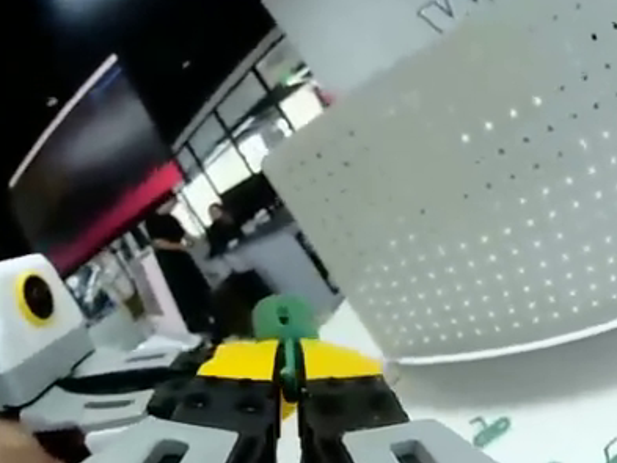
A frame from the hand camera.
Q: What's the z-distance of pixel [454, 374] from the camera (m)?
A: roughly 0.393 meters
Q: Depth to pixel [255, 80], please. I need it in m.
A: roughly 3.874 meters
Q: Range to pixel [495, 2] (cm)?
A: roughly 18.8 centimeters
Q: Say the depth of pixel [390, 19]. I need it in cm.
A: roughly 223.5 centimeters
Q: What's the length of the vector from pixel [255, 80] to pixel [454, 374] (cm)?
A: roughly 415.8 centimeters
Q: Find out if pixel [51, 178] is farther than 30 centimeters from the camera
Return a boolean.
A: true
